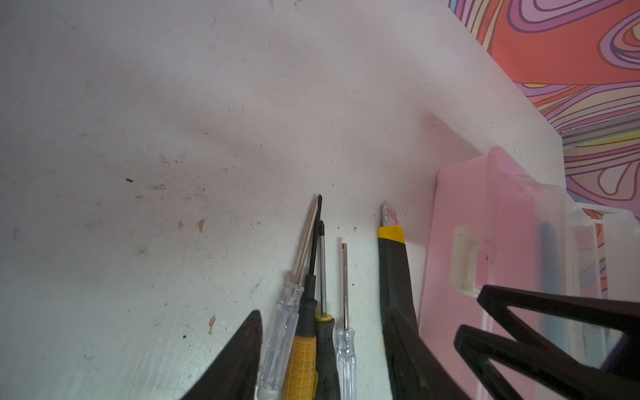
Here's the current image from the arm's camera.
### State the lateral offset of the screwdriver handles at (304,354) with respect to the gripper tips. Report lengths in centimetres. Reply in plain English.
1.2 centimetres to the left.

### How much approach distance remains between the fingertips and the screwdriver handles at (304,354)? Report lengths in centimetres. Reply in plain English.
I'd say 3.8 centimetres.

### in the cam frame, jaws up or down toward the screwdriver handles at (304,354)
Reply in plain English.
Down, in its own frame.

